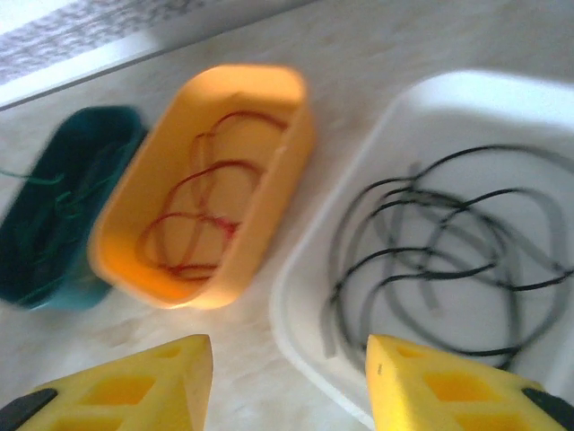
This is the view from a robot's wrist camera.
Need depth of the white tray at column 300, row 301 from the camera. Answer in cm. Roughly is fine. ~26 centimetres
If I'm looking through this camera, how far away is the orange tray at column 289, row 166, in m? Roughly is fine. ~0.31 metres
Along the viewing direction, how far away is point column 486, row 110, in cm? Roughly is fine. ~27 centimetres
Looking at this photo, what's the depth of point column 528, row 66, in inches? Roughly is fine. ~12 inches
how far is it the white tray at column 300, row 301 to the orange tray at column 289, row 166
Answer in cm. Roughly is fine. ~12 centimetres
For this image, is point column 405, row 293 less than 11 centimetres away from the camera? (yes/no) No
